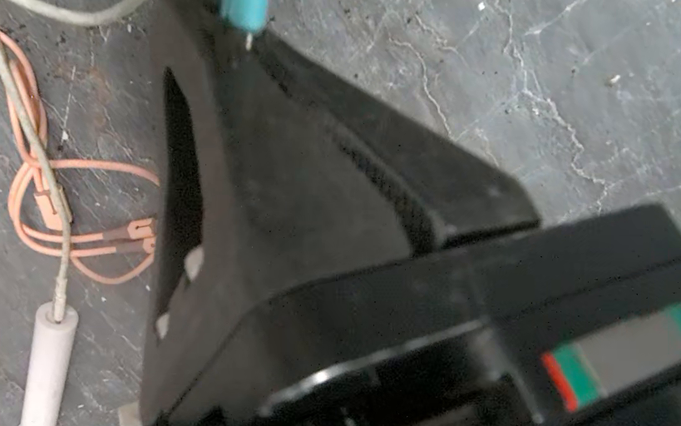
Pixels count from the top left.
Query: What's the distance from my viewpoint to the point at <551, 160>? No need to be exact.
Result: 24 centimetres
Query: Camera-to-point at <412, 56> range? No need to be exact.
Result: 23 centimetres
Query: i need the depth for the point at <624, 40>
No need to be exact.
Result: 22 centimetres
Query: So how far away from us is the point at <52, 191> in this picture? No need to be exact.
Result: 27 centimetres
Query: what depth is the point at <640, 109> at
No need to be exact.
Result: 23 centimetres
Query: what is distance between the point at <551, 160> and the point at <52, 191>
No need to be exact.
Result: 23 centimetres
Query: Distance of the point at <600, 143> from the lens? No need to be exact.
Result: 24 centimetres
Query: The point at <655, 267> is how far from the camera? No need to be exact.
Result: 7 centimetres
